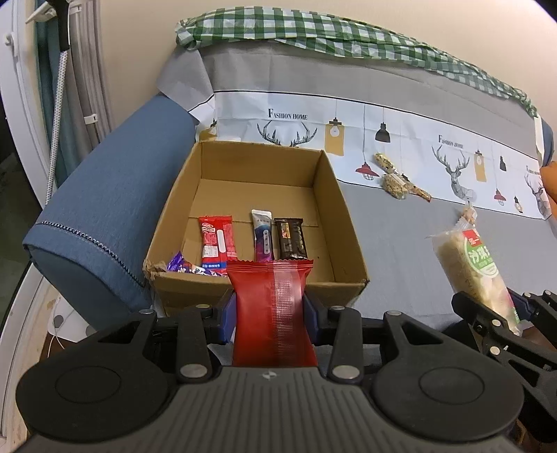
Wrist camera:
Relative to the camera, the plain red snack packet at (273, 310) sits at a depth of 13.0 centimetres.
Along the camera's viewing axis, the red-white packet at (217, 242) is 43.8 centimetres out.
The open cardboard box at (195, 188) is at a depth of 53.8 centimetres.
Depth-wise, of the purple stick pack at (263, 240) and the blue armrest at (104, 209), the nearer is the blue armrest.
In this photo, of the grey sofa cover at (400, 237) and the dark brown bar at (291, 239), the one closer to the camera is the dark brown bar.
